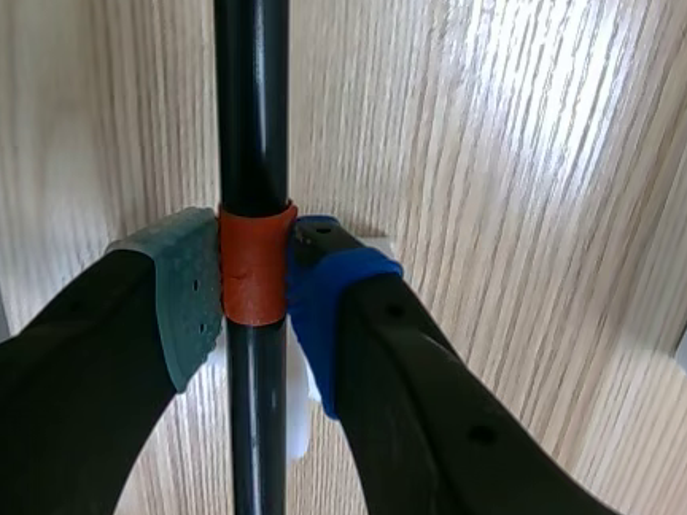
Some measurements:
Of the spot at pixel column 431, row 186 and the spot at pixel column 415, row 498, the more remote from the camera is the spot at pixel column 431, row 186.
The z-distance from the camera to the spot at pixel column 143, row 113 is 16 centimeters.
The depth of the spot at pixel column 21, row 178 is 17 centimeters.
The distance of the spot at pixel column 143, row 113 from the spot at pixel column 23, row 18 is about 4 centimeters.
